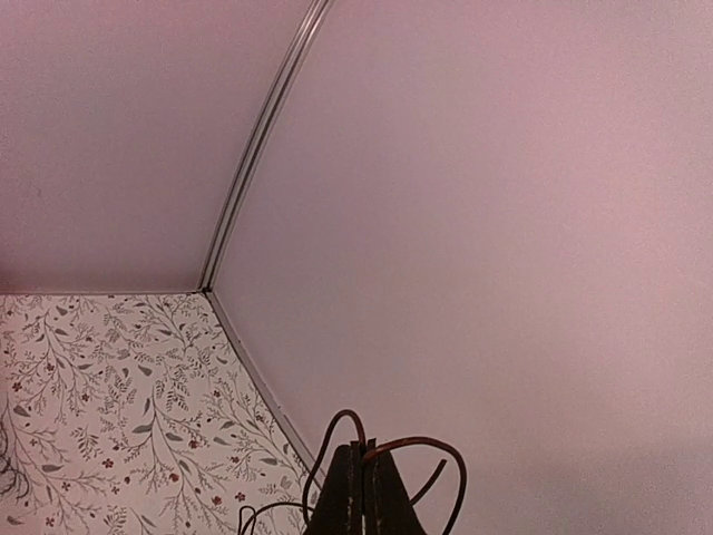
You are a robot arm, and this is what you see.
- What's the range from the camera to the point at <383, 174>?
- about 55.3 cm
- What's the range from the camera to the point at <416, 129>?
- about 51.4 cm
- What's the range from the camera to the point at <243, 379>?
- about 72.1 cm
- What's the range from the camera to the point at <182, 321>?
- about 76.7 cm
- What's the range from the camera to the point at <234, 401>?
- about 66.2 cm
